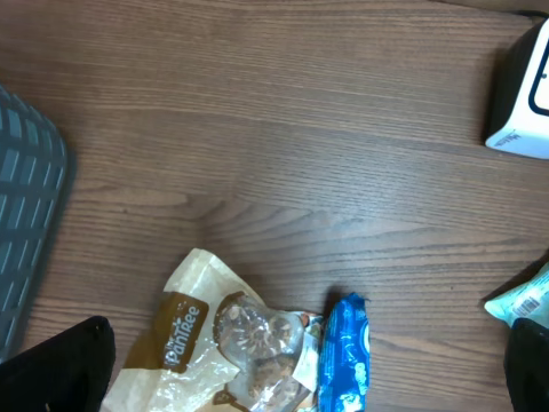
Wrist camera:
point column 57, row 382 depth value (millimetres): 78
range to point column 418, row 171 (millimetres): 396
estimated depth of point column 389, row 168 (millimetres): 397
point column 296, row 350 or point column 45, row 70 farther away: point column 45, row 70
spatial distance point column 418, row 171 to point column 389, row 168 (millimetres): 32
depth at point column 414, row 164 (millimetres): 396
